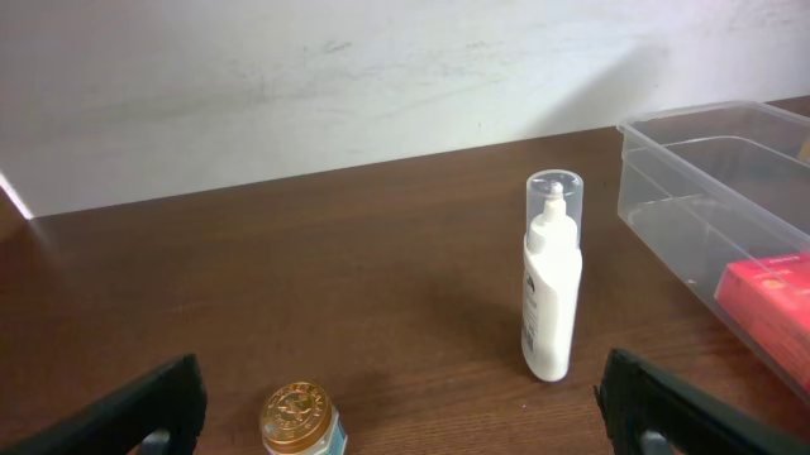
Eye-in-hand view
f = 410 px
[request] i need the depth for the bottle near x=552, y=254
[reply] 225 mm
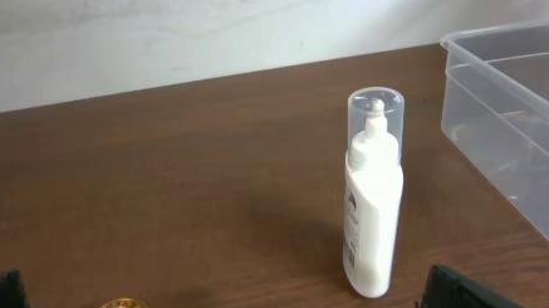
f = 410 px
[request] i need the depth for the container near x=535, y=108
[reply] 273 mm
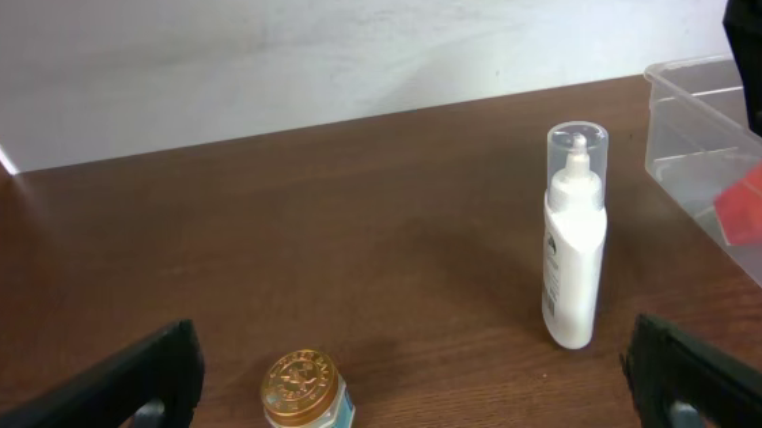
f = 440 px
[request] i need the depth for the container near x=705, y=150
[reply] 326 mm
